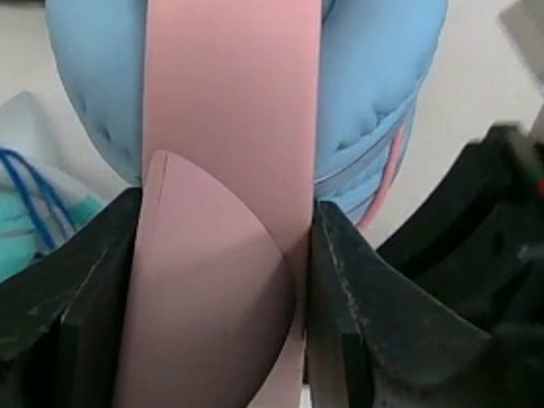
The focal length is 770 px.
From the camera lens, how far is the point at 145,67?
121 millimetres

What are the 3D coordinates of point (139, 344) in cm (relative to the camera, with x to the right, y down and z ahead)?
(-2.0, 2.1, 11.7)

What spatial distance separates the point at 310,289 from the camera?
0.127 meters

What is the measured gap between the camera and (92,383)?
0.098 metres

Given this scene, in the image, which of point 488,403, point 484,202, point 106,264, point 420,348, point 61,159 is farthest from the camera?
point 61,159

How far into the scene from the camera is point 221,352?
121 millimetres

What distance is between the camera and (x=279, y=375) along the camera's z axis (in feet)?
0.434

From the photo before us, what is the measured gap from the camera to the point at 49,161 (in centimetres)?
36.1

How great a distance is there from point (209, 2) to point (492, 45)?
0.504 m

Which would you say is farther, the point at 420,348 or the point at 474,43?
the point at 474,43

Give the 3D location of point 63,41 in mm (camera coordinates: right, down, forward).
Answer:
(-37, -29, 133)

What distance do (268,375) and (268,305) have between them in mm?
12

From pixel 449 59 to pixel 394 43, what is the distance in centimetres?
44.4

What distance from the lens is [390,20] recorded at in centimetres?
13.4

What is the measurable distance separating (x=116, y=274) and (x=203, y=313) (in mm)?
16

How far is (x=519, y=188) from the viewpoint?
250mm

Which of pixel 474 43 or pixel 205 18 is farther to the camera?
pixel 474 43
